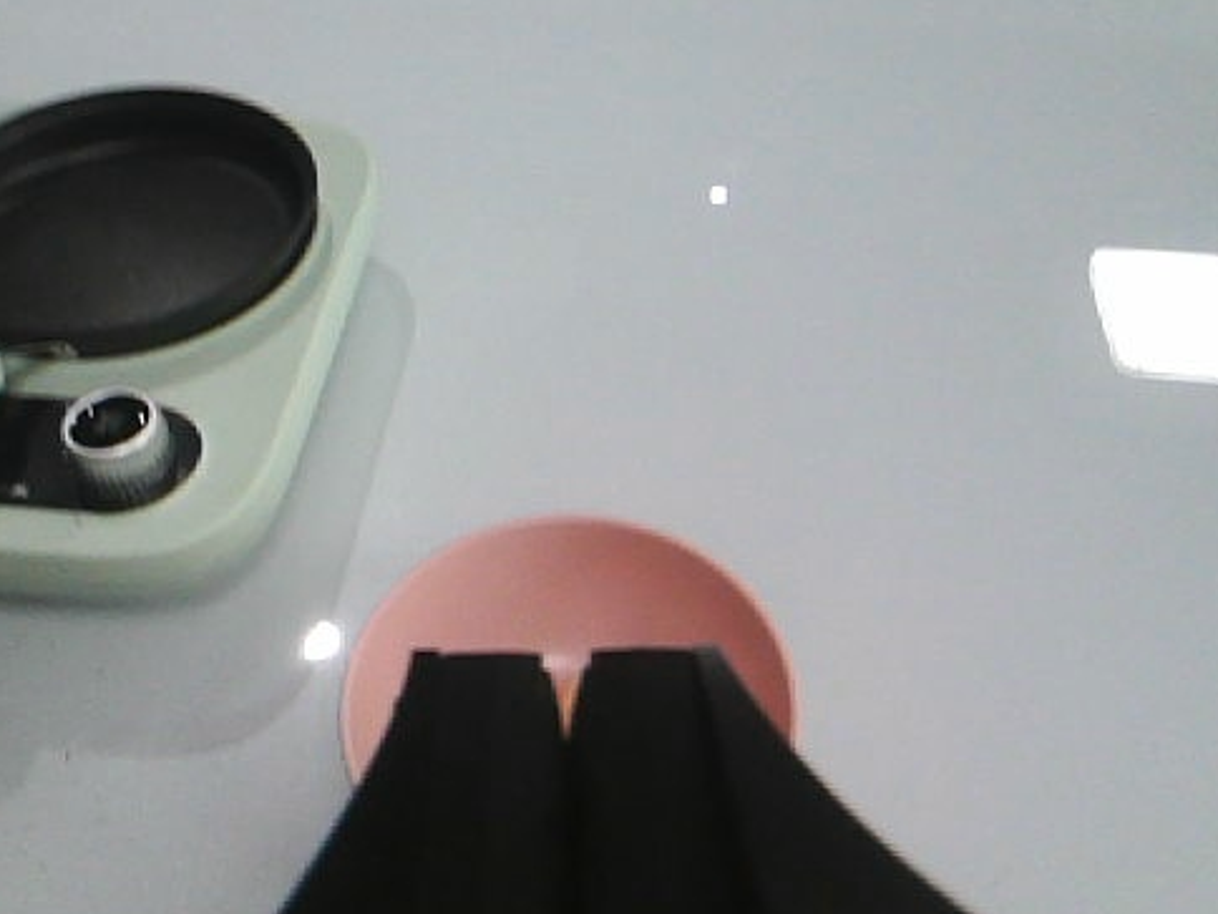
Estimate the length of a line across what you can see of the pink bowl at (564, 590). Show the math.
True size ≈ 13.1 cm
Edges: (350, 658), (766, 617)
Apparent size = √((766 - 350)² + (658 - 617)²) = 418 px
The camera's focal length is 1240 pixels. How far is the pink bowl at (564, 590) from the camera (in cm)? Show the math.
Distance from the camera = focal length × true size / apparent size = 1240 × 13.1 / 418 = 38.9 cm
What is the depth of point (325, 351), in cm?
49.1
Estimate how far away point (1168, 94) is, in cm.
69.0
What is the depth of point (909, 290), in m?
0.580
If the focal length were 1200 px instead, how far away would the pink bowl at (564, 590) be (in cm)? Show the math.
Distance from the camera = focal length × true size / apparent size = 1200 × 13.1 / 418 = 37.6 cm
